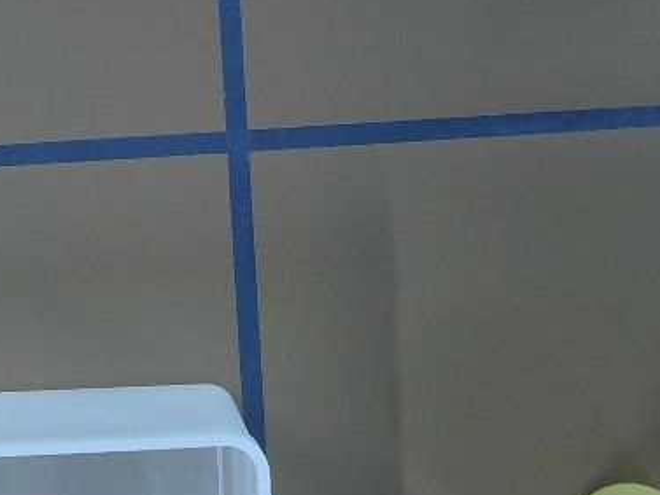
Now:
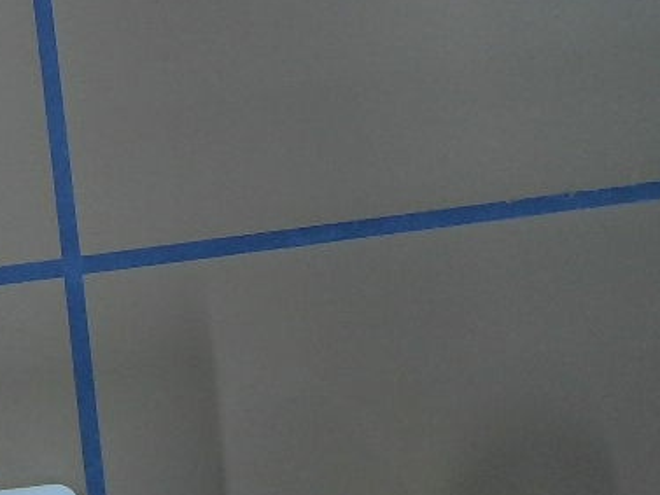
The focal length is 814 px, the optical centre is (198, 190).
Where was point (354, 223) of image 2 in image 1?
[569, 114]
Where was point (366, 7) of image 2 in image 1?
out of view
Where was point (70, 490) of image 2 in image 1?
[227, 392]
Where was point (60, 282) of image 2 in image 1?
[223, 159]
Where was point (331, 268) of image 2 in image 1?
[538, 165]
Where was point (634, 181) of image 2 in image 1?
out of view
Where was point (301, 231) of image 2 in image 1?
[507, 120]
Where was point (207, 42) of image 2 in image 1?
out of view
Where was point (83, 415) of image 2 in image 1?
[242, 310]
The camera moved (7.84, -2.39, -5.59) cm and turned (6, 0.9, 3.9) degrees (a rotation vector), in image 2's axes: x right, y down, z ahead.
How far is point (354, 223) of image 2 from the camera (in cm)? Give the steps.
Match in image 1: (569, 114)
Lens distortion: small
Corrected for the turn = (569, 114) rotated by (-6, -0.9, -3.9) degrees = (549, 175)
Shift in x = 549 - 354 = 195 px
Pixels from centre = 549 - 198 = 351 px
Depth = (focal length × move right - pixels from centre × move ahead) / shift = (814 × 7.84 - 351 × (-5.59)) / 195 = (6381.76 - (-1962.09)) / 195 = 8343.85 / 195 = 42.8 cm
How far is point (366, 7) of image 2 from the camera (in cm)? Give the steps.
Match in image 1: out of view, so can't triangulate
Depth by eye ≈ 43.7 cm
